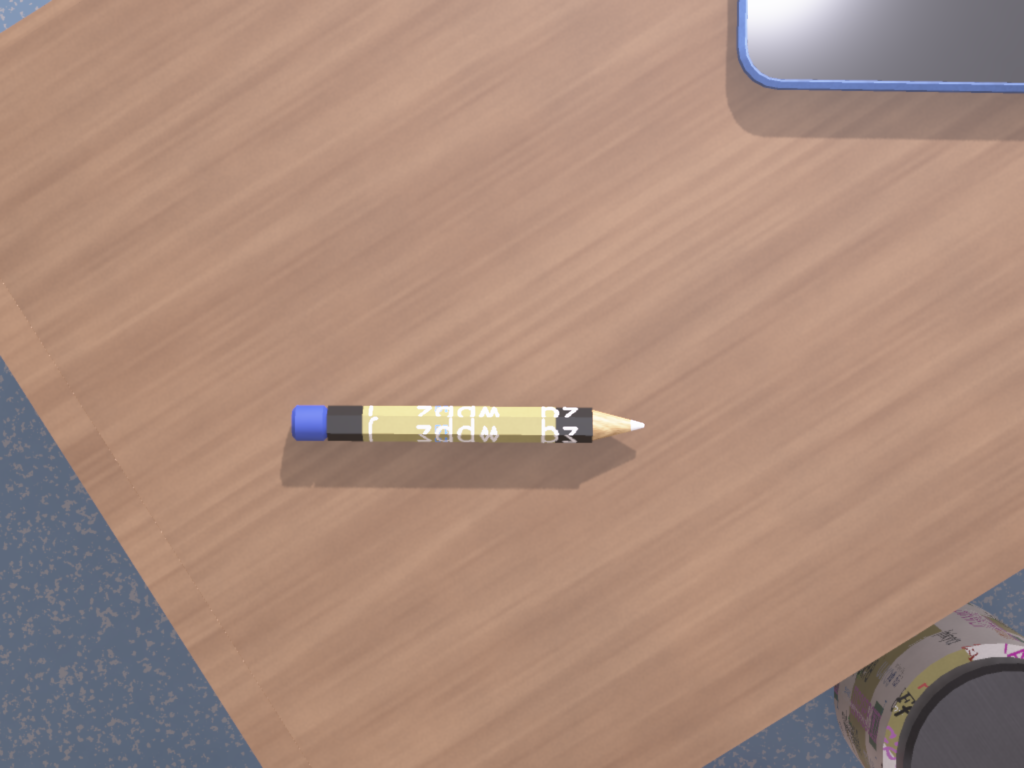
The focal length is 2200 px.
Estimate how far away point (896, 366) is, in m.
0.552
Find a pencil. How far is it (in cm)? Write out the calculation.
Location: (455, 424)
Edges: (291, 422), (643, 425)
Span in the image = √((643 − 291)² + (425 − 422)²) = 352 px
Actual span ≈ 8.7 cm
Distance from the camera = focal length × actual span ÷ span in the image = 2200 × 8.7 ÷ 352 = 54.4 cm
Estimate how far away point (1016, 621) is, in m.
0.753
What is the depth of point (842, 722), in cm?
73.4
